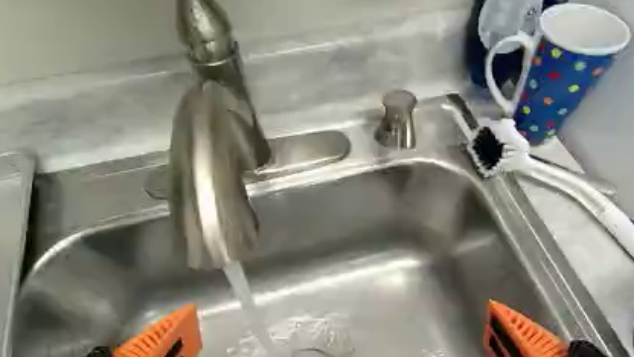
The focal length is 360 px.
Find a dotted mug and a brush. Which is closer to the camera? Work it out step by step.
Dotted mug: at (579, 40), depth ≈ 37.1 cm
Brush: at (499, 150), depth ≈ 41.3 cm
Depths: 37.1 < 41.3
Answer: dotted mug
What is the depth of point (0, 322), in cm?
35.3
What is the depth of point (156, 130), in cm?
47.2
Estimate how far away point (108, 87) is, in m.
0.416
